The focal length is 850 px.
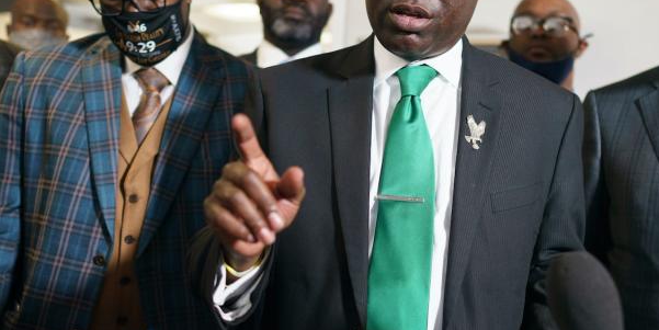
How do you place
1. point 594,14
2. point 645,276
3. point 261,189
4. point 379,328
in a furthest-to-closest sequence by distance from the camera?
point 594,14, point 645,276, point 379,328, point 261,189

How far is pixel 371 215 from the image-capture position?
148 centimetres

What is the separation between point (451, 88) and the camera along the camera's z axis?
1.56m

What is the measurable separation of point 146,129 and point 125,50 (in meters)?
0.20

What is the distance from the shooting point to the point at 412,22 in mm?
1470

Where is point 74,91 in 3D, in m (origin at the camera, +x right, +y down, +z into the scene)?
(-0.59, -0.17, 2.04)

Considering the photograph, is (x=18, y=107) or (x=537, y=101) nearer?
(x=537, y=101)

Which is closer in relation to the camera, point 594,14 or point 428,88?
point 428,88

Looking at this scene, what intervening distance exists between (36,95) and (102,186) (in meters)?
0.30

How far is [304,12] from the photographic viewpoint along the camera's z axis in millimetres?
3552

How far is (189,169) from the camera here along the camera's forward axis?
1963mm

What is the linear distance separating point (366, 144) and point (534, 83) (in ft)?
1.22

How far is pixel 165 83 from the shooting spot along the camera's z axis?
6.88 feet

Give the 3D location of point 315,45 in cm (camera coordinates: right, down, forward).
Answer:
(-6, -51, 366)

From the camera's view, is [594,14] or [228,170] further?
[594,14]

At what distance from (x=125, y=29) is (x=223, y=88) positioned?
0.26 metres

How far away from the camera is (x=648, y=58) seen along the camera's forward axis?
3.75 metres

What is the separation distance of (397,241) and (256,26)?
10.2m

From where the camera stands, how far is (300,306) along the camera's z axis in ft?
4.82

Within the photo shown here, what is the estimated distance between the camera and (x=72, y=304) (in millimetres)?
1927

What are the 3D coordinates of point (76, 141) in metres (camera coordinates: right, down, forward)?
(-0.57, -0.05, 1.98)

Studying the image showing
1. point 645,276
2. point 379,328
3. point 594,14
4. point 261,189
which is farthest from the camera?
point 594,14

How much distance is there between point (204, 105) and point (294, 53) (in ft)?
5.19
